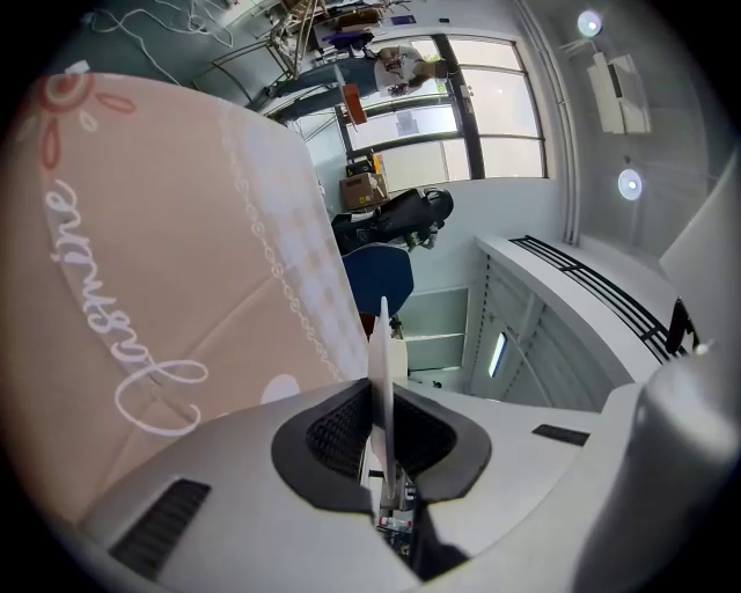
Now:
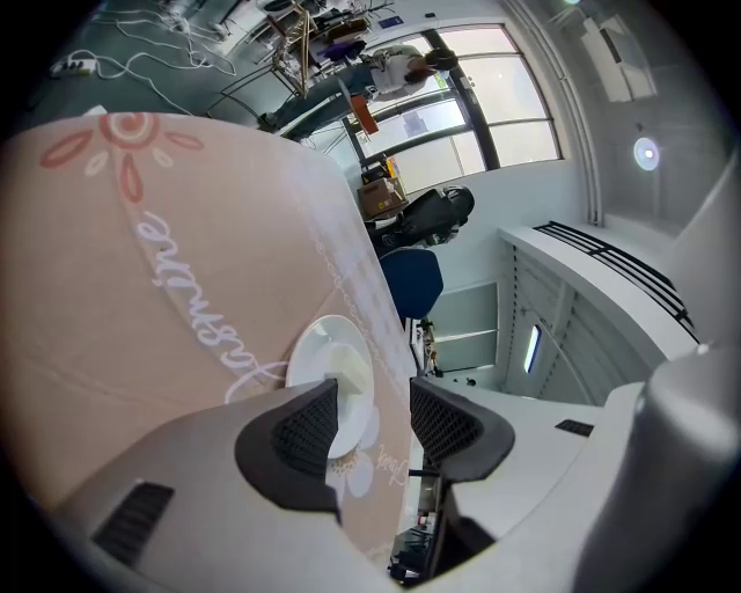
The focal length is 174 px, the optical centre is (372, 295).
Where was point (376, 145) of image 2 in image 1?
[365, 139]
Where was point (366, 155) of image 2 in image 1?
[354, 148]
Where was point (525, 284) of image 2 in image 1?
[495, 292]
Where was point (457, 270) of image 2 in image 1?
[430, 272]
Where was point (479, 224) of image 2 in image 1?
[457, 230]
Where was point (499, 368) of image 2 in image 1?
[465, 371]
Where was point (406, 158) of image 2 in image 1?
[394, 156]
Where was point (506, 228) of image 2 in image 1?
[482, 237]
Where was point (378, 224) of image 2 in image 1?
[353, 217]
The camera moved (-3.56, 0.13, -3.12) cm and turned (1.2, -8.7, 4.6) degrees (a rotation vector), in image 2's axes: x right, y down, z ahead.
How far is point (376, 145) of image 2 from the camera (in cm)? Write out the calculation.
Same point in image 1: (365, 139)
Lens distortion: too large to triangulate
Depth by eye ~ 282.7 cm
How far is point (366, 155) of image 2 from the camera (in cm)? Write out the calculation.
Same point in image 1: (354, 148)
Lens distortion: too large to triangulate
Depth by eye ~ 296.0 cm
